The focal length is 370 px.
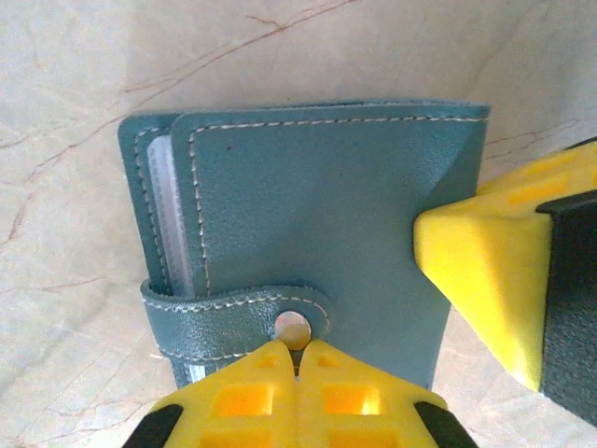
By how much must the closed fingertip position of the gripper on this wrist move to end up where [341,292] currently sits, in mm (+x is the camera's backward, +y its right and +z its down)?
(-2, 12, -18)

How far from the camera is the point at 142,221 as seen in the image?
85 mm

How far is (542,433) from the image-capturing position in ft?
0.595

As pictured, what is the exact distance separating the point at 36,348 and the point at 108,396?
0.089 feet

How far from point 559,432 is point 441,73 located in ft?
0.645

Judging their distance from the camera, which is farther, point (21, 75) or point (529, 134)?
point (529, 134)

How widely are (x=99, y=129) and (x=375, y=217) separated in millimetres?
67

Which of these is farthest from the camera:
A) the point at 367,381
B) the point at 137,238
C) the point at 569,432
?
the point at 569,432

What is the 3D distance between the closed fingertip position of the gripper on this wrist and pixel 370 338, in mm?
23

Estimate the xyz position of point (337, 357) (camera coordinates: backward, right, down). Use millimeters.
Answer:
(-81, 10, 29)

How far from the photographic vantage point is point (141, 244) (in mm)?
96

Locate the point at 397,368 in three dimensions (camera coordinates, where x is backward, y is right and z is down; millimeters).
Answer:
(-111, 32, 43)

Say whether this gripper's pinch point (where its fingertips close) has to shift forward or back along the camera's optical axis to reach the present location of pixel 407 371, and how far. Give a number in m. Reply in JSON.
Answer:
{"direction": "forward", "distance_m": 0.020}

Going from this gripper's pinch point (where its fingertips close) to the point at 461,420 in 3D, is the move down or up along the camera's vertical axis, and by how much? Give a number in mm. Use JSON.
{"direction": "down", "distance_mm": 52}

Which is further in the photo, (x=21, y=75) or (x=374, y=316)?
(x=374, y=316)

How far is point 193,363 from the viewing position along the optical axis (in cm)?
9.5

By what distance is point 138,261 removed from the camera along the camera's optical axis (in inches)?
3.85

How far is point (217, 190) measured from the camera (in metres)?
0.078

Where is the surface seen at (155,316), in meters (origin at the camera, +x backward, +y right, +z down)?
(-0.091, -0.035, 0.023)

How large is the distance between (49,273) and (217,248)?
0.158 feet

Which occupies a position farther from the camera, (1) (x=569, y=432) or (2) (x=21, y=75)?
(1) (x=569, y=432)

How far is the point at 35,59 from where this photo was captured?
0.074 m

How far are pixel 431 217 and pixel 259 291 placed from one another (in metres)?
0.044

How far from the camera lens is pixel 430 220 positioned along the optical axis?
0.278 ft

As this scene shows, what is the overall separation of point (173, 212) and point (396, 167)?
52 mm

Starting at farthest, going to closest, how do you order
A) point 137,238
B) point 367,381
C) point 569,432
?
point 569,432 > point 137,238 > point 367,381

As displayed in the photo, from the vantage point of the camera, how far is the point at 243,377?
73 mm
